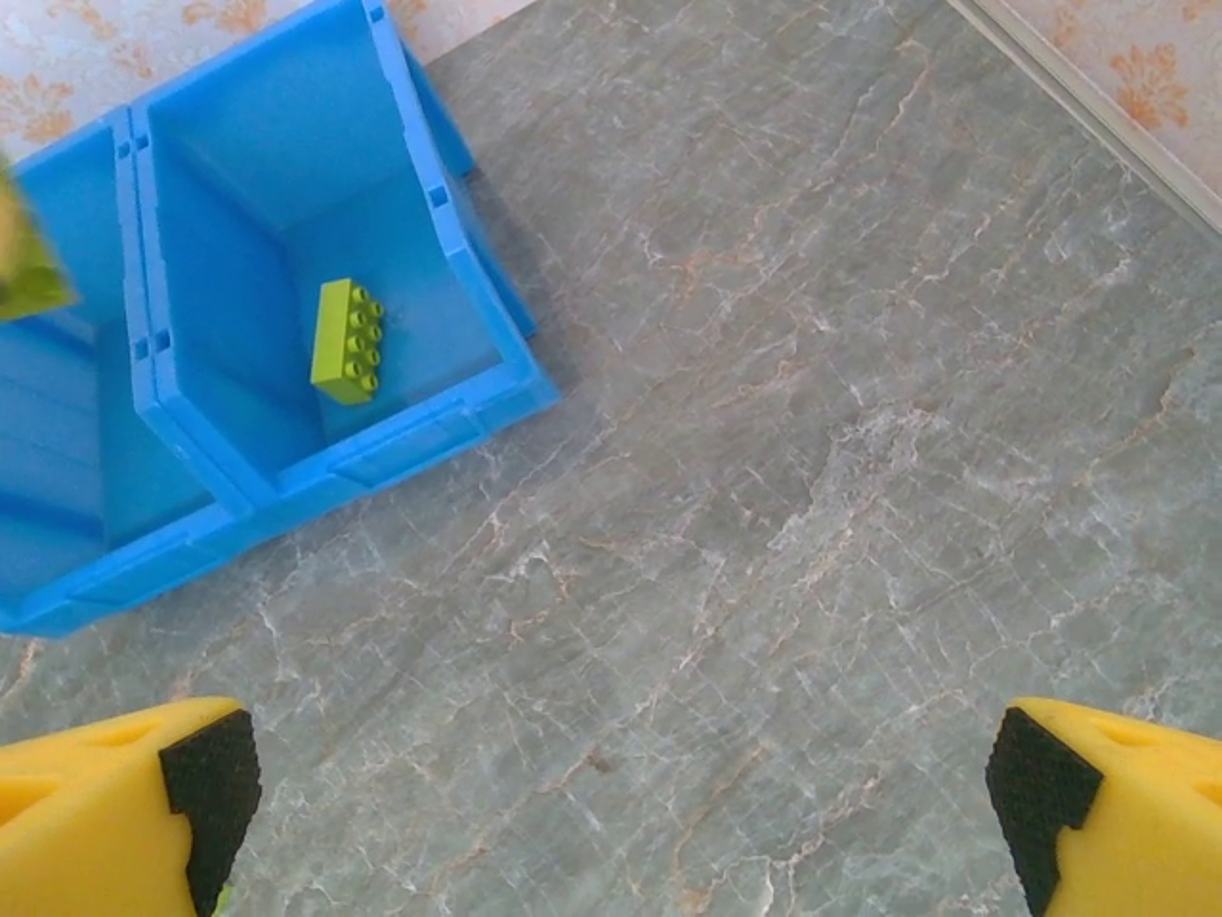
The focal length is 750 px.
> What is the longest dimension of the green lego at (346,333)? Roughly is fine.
7 cm
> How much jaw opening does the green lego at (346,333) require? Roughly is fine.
3 cm
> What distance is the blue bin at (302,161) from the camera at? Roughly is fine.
46 cm
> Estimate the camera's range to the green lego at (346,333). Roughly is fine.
41 cm
